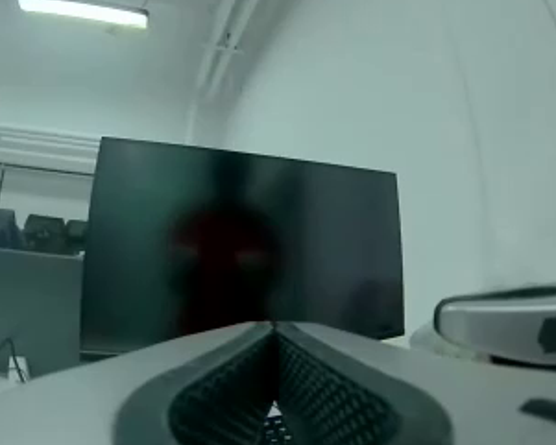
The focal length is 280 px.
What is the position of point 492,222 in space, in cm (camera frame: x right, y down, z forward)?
(51.0, 1.4, 57.8)

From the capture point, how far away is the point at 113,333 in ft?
1.281

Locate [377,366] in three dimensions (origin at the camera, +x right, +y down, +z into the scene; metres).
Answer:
(0.030, 0.045, 0.081)

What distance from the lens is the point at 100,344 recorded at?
38.1cm

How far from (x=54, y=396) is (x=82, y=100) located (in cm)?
379.4

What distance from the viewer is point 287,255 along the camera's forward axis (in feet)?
1.635

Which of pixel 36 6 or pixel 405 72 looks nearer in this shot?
pixel 405 72

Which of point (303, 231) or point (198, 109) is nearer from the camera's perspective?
point (303, 231)

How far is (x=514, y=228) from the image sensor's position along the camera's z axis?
1.727 ft

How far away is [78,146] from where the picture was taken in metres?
2.760

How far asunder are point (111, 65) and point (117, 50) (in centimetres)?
24.4

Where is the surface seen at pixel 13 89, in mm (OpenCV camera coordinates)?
(-3253, -1515, 2340)

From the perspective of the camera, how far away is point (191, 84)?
3.180 metres

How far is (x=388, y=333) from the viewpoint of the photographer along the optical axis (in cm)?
55.9

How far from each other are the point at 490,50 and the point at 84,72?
12.645ft

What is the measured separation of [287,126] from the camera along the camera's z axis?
5.400 ft

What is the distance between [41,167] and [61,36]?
1.645 meters

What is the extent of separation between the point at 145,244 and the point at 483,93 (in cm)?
84.1

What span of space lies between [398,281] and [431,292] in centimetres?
24.0

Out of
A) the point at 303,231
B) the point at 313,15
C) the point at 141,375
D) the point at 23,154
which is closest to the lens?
the point at 141,375

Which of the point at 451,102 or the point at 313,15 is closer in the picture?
the point at 451,102

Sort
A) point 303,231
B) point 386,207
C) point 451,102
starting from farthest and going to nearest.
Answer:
1. point 451,102
2. point 386,207
3. point 303,231

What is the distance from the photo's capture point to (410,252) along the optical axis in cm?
80.6
